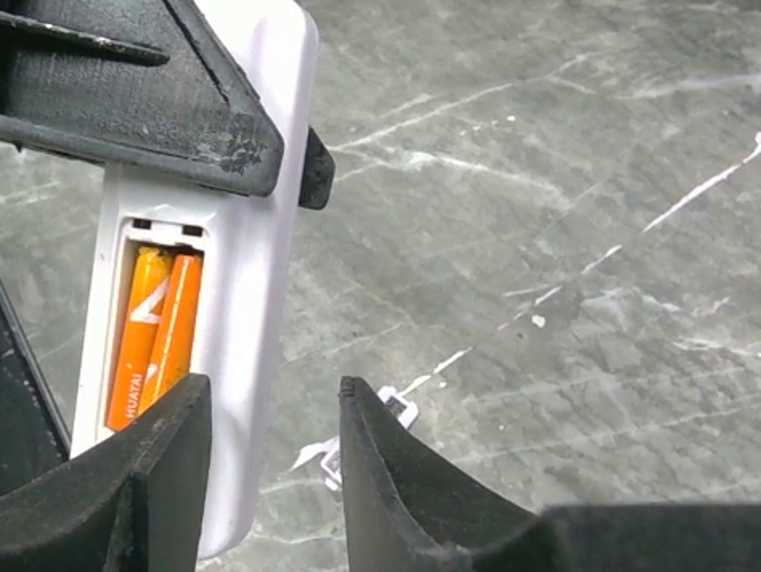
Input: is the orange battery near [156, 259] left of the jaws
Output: Yes
